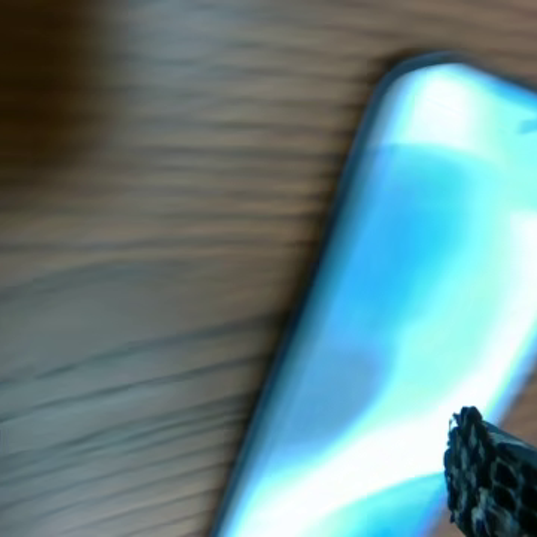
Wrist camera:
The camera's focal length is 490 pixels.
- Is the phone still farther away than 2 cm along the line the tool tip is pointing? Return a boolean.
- true
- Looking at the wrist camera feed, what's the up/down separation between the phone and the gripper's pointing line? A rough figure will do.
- A correction of 4 cm up.
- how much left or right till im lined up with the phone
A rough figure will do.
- 6 cm to the right, more or less.
